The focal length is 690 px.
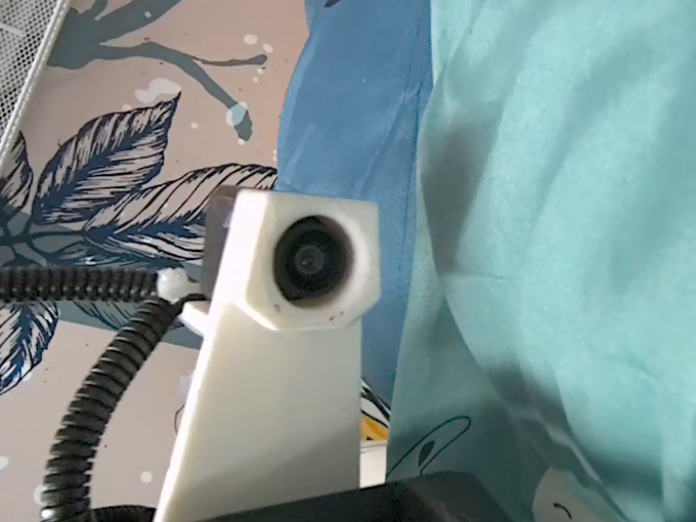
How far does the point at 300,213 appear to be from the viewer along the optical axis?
169mm

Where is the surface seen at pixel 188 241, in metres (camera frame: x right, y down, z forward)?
(-0.161, -0.023, 0.845)

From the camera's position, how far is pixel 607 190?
0.401 feet

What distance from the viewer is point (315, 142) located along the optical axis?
15.20 inches

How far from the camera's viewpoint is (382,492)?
17.0 cm

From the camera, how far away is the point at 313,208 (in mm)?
169

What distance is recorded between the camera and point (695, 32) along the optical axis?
93 mm

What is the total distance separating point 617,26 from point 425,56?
20.1 cm

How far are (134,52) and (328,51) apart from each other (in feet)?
1.649

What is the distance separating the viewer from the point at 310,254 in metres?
0.176

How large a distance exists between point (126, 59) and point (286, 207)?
0.724 m

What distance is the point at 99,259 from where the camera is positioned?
0.821 m

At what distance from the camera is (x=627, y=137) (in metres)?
0.113

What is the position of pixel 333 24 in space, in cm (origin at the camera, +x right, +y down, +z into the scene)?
(-0.5, -12.1, 38.8)

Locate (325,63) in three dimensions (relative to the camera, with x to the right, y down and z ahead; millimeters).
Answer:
(-8, -100, 386)
